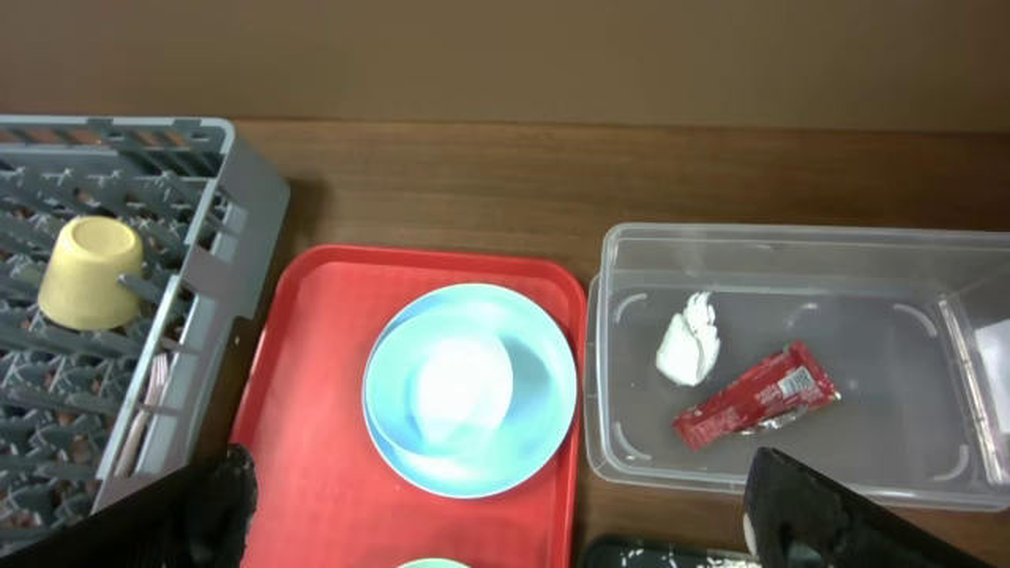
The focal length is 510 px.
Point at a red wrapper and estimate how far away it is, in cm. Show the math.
Location: (786, 384)
Edges: (686, 443), (819, 367)
Apparent size = √((819 - 686)² + (443 - 367)²) = 153 px
Physical size ≈ 13.1 cm
Depth = focal length × physical size / apparent size = 510 × 13.1 / 153 = 43.7 cm
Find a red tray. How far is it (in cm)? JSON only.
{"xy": [344, 518], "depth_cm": 42.4}
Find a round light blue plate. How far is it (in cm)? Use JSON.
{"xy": [478, 474], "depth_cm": 42.4}
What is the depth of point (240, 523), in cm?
9.1
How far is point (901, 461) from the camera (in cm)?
40.1
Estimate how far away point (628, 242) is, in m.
0.394
